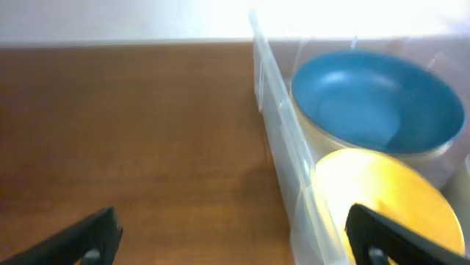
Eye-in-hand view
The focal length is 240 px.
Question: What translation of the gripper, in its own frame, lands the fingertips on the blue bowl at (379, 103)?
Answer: The gripper should go 218 mm right, 46 mm down and 272 mm forward.

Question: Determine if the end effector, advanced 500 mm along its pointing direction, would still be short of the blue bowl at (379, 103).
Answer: nope

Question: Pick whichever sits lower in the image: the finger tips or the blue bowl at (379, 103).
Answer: In the image, the finger tips appear lower than the blue bowl at (379, 103).

